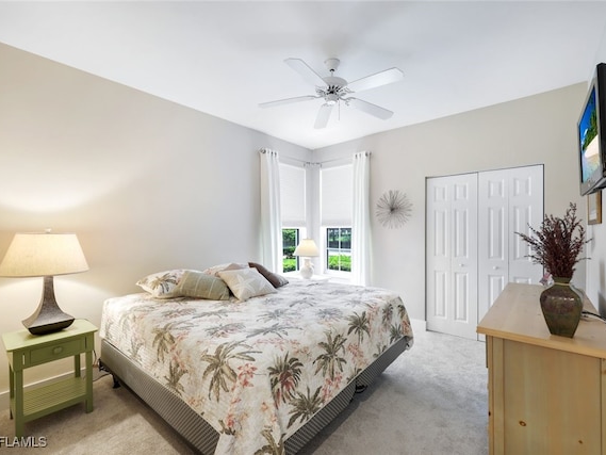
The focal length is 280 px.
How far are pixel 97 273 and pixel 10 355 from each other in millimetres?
889

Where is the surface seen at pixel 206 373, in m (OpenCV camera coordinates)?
(-0.50, 0.77, 1.50)

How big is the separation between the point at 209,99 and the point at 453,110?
2918 millimetres

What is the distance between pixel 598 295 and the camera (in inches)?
82.6

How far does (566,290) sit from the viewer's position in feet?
4.21

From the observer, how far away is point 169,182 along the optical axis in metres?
3.25

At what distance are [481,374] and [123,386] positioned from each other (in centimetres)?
326

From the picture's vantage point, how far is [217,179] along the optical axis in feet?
12.1

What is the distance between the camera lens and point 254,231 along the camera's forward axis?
161 inches

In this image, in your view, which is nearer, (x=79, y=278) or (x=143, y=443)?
(x=143, y=443)

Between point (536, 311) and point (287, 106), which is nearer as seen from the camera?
point (536, 311)

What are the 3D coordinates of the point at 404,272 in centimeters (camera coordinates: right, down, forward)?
(148, 65, 399)

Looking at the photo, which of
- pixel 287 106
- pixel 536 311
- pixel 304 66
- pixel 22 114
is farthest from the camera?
pixel 287 106

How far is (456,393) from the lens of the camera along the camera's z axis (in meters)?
2.28

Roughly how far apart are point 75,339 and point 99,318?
624 millimetres

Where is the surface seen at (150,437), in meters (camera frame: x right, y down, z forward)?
(-0.99, 1.38, 1.88)

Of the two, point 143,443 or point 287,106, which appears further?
point 287,106

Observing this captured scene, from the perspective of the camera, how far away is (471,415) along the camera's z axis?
6.56ft

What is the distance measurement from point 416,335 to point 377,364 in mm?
1622

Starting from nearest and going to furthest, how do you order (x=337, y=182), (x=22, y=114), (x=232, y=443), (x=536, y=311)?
(x=232, y=443)
(x=536, y=311)
(x=22, y=114)
(x=337, y=182)

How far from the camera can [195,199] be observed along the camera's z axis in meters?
3.47

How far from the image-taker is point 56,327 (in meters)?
2.15

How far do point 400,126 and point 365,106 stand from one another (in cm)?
170
